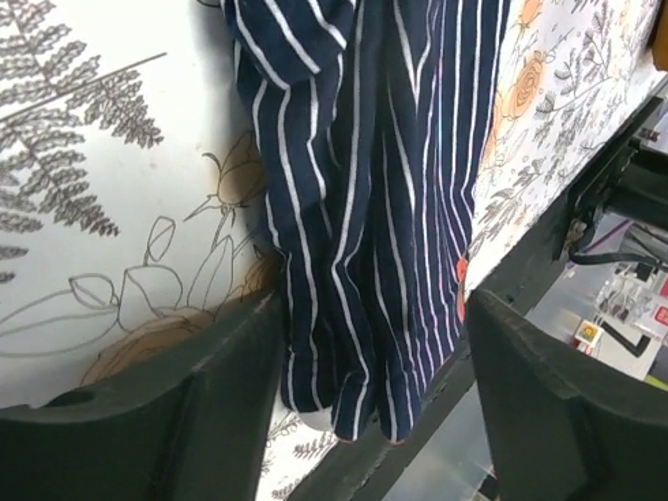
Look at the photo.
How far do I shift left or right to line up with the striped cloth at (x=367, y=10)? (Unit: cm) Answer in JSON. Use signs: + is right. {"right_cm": -0.1}
